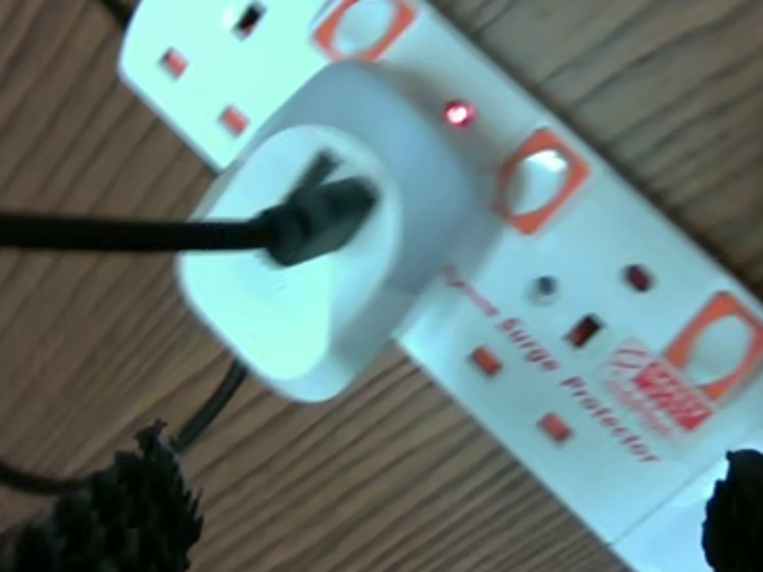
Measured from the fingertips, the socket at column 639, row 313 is 6.8 cm away.
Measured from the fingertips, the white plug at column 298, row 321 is 5.2 cm away.
